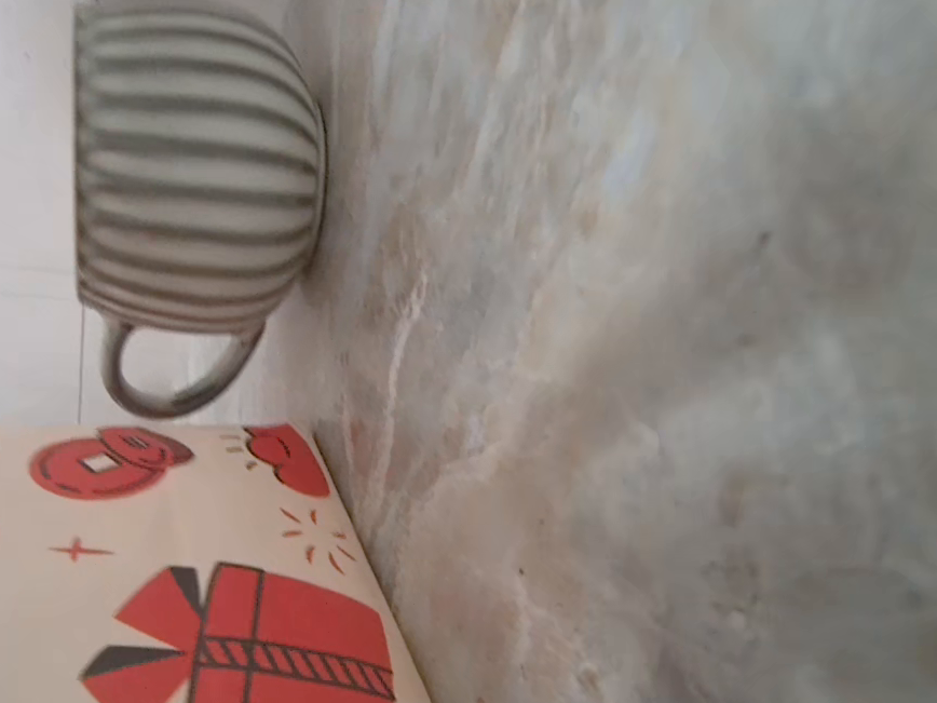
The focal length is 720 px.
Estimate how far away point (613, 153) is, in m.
0.118
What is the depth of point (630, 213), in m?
0.115
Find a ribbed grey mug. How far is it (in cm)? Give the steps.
Position in the image: (199, 127)
Endpoints: (77, 206), (322, 204)
Apparent size = sqrt((322 - 77)**2 + (206 - 204)**2) = 245 px
Real size ~ 7.2 cm
Distance from the camera = focal length * real size / apparent size = 720 * 7.2 / 245 = 21.2 cm
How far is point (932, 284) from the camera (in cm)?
7.4
